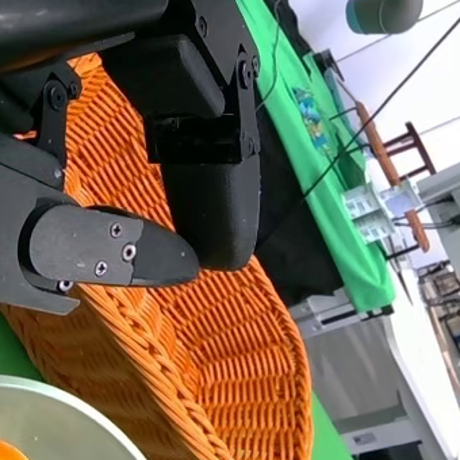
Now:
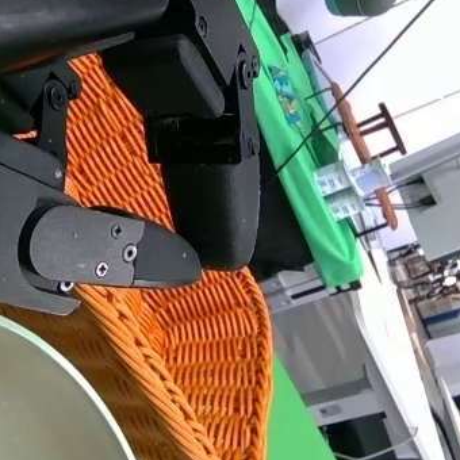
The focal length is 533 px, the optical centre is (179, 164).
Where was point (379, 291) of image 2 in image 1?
[411, 314]
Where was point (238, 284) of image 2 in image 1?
[274, 320]
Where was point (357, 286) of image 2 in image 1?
[389, 310]
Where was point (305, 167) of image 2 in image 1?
[332, 189]
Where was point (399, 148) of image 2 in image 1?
[428, 167]
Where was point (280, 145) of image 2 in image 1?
[307, 168]
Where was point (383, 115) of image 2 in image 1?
[410, 134]
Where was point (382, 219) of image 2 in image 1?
[412, 241]
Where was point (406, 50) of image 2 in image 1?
[430, 66]
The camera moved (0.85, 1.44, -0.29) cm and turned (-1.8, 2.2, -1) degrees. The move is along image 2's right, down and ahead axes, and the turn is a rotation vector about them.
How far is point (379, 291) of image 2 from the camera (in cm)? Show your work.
Same point in image 1: (411, 314)
Lens distortion: small
With the camera's turn undone = (411, 314) rotated by (1.8, -2.2, 1) degrees = (383, 298)
Disparity in y = 298 − 291 = 7 px, too small to triangulate
Depth by eye ≈ 131.1 cm
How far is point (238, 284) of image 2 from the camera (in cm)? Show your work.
Same point in image 1: (274, 320)
Lens distortion: small
With the camera's turn undone = (274, 320) rotated by (1.8, -2.2, 1) degrees = (250, 303)
Disparity in y = 303 − 284 = 19 px
Pixels from centre = 303 − 164 = 139 px
Depth = (focal length × move down − pixels from centre × move ahead) / disparity = (533 × 1.44 − 139 × (-0.29)) / 19 = (767.52 − (-40.31)) / 19 = 807.83 / 19 = 42.5 cm
